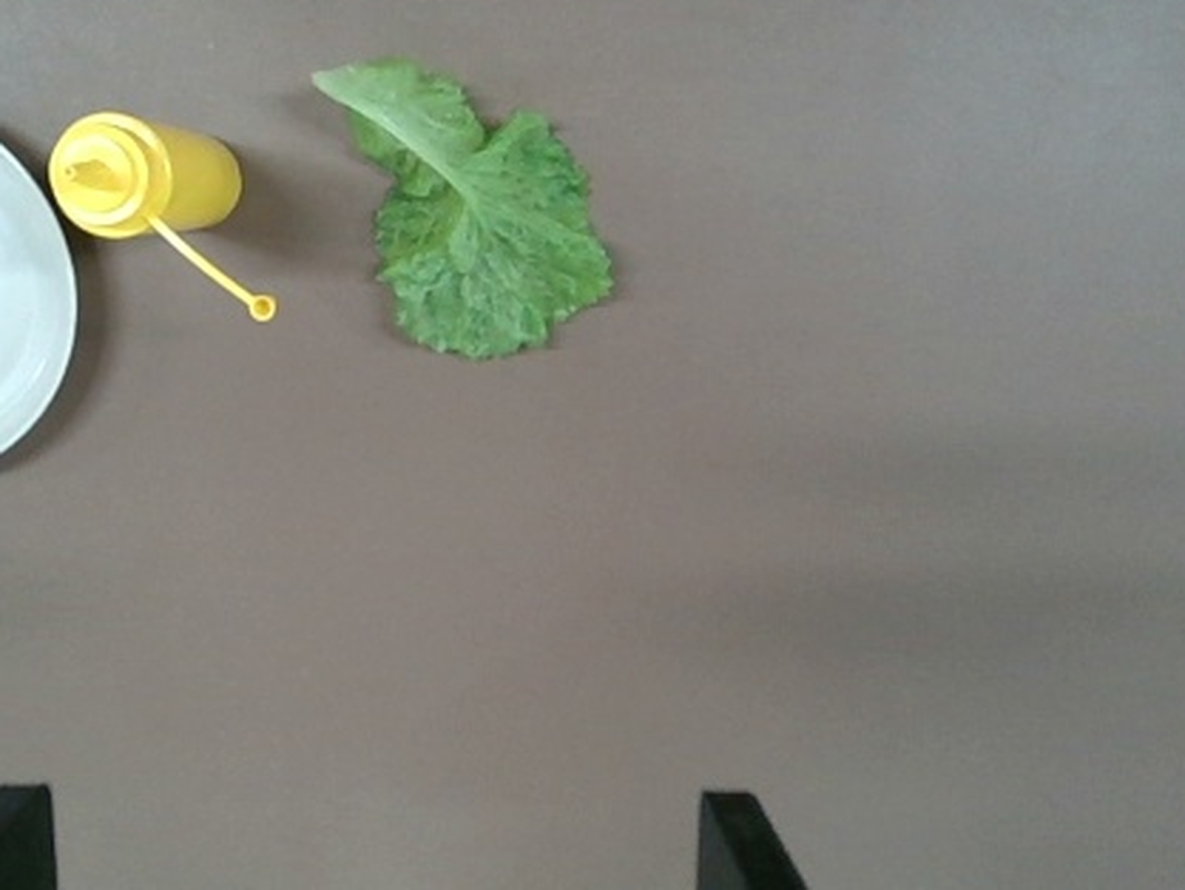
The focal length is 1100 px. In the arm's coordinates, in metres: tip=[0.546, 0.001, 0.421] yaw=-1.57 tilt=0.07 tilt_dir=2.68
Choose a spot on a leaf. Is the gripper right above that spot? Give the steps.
Leaf: pixel (493, 257)
Going straight down, the gripper lands at: (454, 389)
Offset right in the picture ≈ 0.020 m
Offset up in the picture ≈ 0.069 m
Picture right, in the arm's axes = (cos(yaw), sin(yaw)) = (cos(-1.57), sin(-1.57)) = (0.001, -1.000)
Picture up, in the arm's axes = (-sin(yaw), cos(yaw)) = (1.000, 0.001)
Move = offset right × picture right + offset up × picture up = 0.020 × (0.001, -1.000) + 0.069 × (1.000, 0.001) = (0.069, -0.020) m
Target = tip + move = (0.546, 0.001) + (0.069, -0.020) = (0.615, -0.019) m
Length of the move = √(0.069² + (-0.020)²) = 0.072 m
Lined up (within 0.02 m)? 0.072 ≥ 0.02, so no
